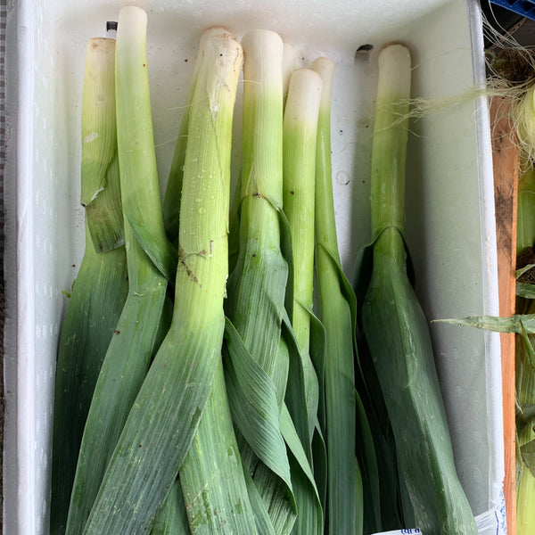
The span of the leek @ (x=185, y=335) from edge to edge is 4.6cm.
